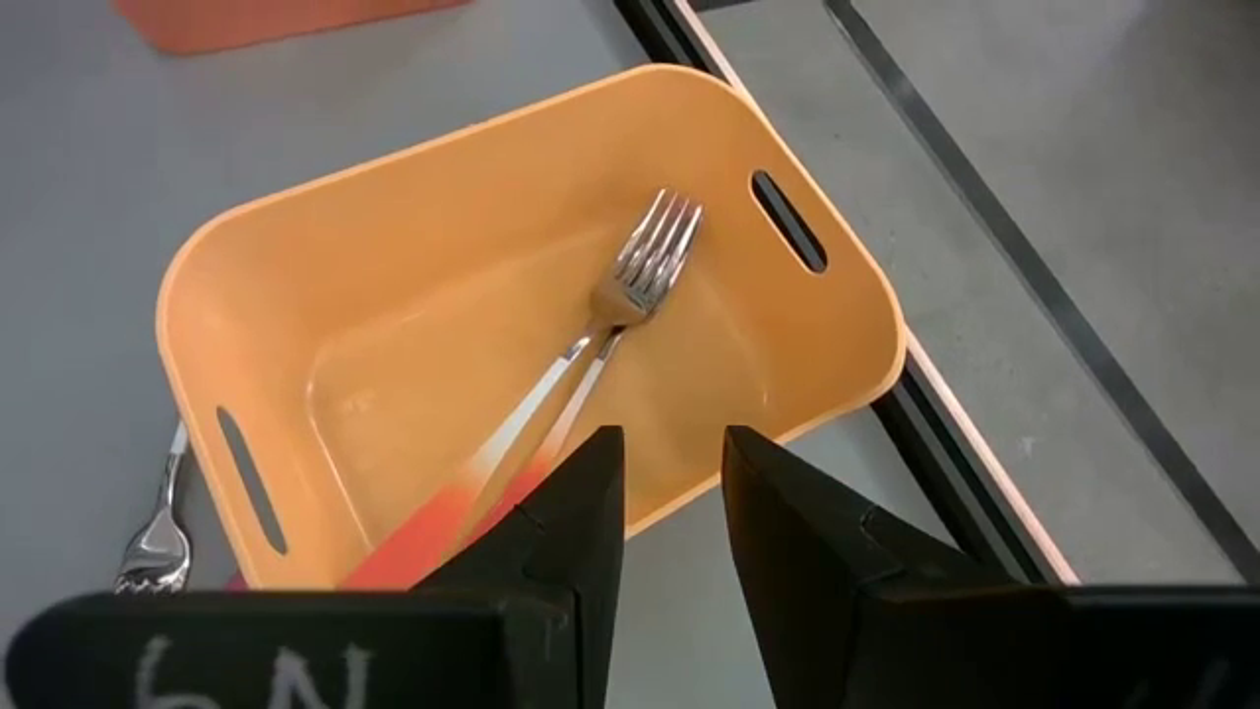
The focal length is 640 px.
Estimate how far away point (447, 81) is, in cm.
31.6
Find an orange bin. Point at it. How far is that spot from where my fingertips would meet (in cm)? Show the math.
Where the fingertips would meet: at (689, 459), depth ≈ 10.9 cm
Orange bin: at (375, 302), depth ≈ 25.1 cm
Ahead = object depth − fingertip depth = 25.1 − 10.9 = 14.2 cm
Right of the fingertips ≈ -11.0 cm
Down from the fingertips ≈ -3.8 cm
Straight-line distance = √(ahead² + right² + down²) = √(14.2² + (-11.0)² + (-3.8)²) = 18.4 cm
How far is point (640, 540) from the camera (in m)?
0.246
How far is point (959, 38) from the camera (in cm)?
167.3
